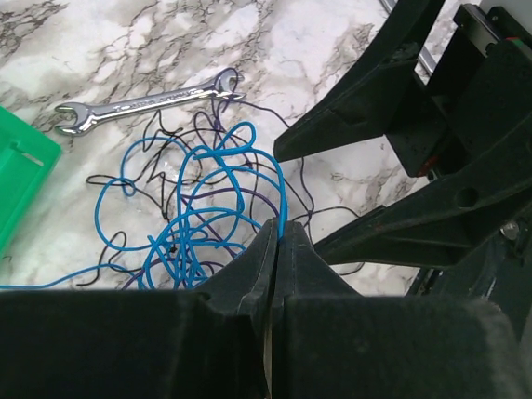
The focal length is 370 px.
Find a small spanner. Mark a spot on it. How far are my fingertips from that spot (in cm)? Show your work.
Where the fingertips would meet: at (284, 230), depth ~ 14.9 cm
Small spanner: at (91, 115), depth ~ 26.2 cm
Forward = object depth - fingertip depth = 26.2 - 14.9 = 11.3 cm
Right of the fingertips ~ -14.5 cm
Down from the fingertips ~ -6.9 cm
Distance = sqrt(forward**2 + right**2 + down**2) = sqrt(11.3**2 + (-14.5)**2 + (-6.9)**2) = 19.6 cm
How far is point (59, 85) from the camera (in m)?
0.263
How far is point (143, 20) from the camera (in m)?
0.304
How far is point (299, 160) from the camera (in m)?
0.332
